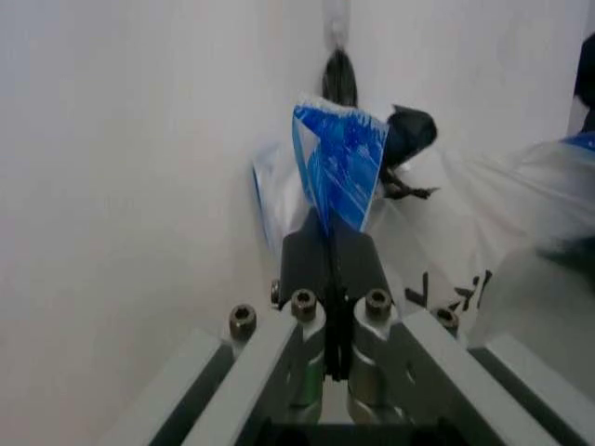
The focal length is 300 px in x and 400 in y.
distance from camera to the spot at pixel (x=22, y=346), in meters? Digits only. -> 0.407
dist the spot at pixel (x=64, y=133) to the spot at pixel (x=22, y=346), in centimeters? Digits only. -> 22.7
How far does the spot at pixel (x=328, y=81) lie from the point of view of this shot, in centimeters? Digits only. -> 43.1
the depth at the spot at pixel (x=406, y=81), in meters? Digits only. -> 0.487
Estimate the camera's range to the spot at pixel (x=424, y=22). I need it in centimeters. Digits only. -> 47.7
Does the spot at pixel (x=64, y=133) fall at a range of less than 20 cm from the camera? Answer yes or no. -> no
